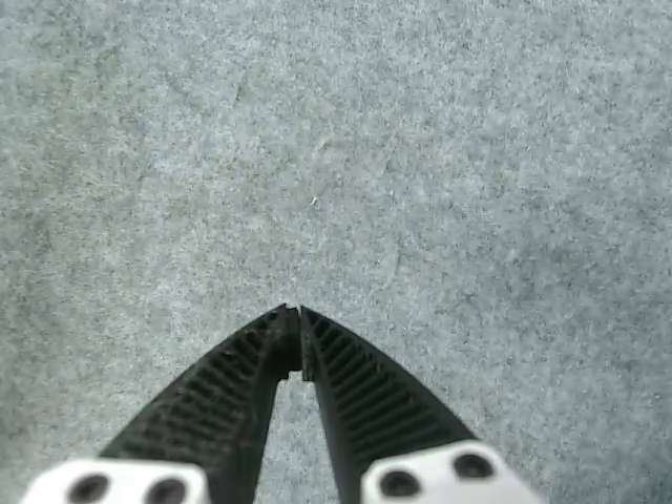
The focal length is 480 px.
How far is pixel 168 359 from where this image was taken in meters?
0.249

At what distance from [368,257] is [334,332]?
0.123 meters

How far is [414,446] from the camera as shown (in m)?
0.084

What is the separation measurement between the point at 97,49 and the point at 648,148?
0.927ft

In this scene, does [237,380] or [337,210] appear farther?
[337,210]

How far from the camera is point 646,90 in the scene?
23.5 cm

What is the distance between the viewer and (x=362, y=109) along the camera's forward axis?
24.1 cm

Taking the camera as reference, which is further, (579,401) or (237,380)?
(579,401)

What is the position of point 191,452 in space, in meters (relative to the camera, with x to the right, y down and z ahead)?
(-0.023, 0.035, 0.081)

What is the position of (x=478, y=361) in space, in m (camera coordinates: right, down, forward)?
(0.075, 0.059, 0.242)

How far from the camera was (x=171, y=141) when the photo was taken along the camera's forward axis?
0.245 m

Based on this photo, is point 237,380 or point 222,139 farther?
point 222,139

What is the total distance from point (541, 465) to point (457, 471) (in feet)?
0.663

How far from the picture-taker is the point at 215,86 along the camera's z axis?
0.245 m

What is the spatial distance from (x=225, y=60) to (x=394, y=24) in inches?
3.44

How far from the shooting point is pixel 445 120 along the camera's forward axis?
9.43 inches

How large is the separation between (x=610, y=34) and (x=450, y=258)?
135 mm

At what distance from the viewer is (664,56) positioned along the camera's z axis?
234mm

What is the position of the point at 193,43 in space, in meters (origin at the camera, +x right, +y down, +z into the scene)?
(-0.070, -0.104, 0.246)

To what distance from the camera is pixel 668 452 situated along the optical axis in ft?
0.790

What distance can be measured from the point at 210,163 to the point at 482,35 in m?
0.150
